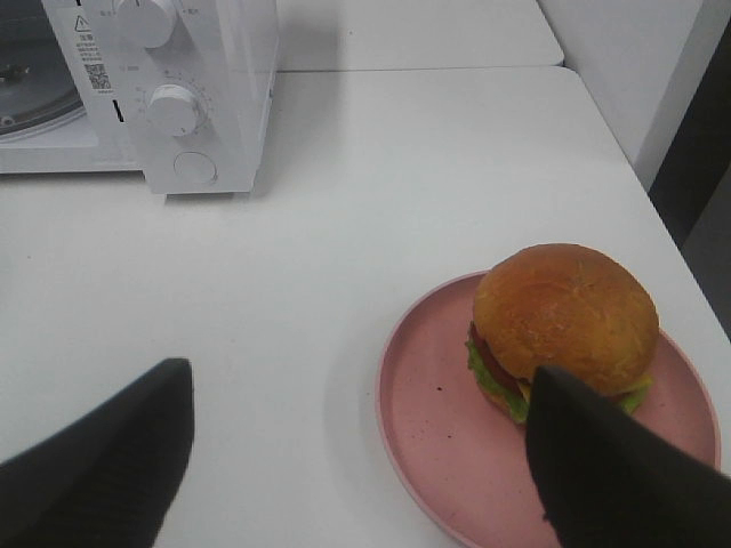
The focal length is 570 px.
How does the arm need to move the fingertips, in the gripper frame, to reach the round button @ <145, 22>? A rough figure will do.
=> Left 138 millimeters; up 79 millimeters; forward 310 millimeters.
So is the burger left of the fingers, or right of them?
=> Right.
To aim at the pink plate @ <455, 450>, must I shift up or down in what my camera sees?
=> Down.
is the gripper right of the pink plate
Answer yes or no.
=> No.
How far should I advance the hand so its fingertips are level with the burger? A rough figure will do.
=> 172 millimeters.
